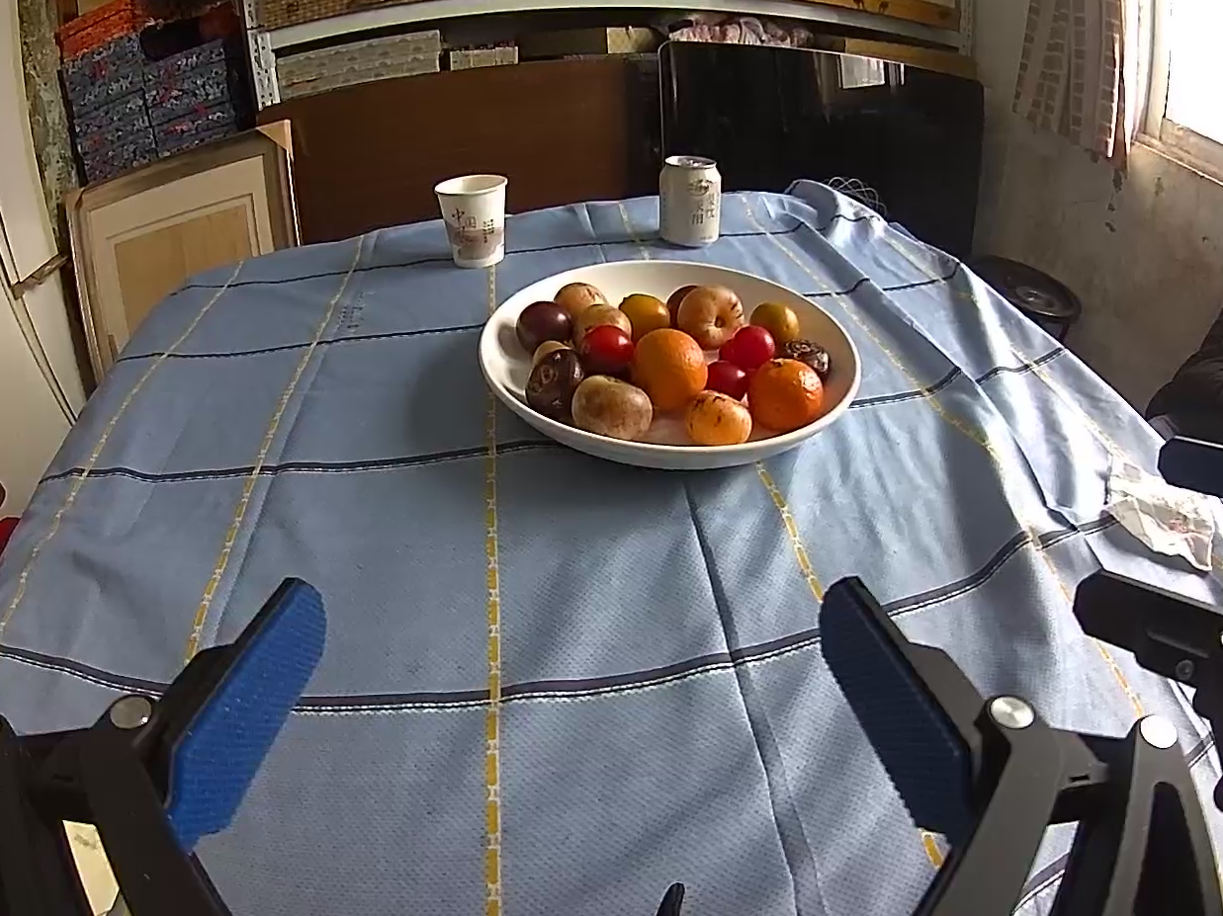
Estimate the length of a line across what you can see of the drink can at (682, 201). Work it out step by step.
Actual span ≈ 6.4 cm
Edge pixels: (659, 201), (720, 201)
Apparent span = 720 - 659 = 61 px
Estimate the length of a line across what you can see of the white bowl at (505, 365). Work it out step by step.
Actual span ≈ 25.0 cm
Edge pixels: (479, 354), (858, 376)
Apparent span = √((858 - 479)² + (376 - 354)²) = 380 px
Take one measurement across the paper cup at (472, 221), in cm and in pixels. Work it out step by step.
Actual span ≈ 6.1 cm
Edge pixels: (444, 221), (504, 221)
Apparent span = 504 - 444 = 60 px
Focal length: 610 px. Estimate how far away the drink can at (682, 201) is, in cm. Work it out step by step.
Distance from the camera = focal length × actual span / apparent span = 610 × 6.4 / 61 = 64.0 cm
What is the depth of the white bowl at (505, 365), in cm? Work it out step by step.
Distance from the camera = focal length × actual span / apparent span = 610 × 25.0 / 380 = 40.1 cm
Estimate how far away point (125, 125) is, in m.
1.133
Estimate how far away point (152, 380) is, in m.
0.446
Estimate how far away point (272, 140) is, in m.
1.165
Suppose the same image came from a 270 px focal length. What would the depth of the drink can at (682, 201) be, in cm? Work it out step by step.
Distance from the camera = focal length × actual span / apparent span = 270 × 6.4 / 61 = 28.3 cm
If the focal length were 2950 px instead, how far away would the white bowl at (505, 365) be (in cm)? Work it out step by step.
Distance from the camera = focal length × actual span / apparent span = 2950 × 25.0 / 380 = 194.1 cm
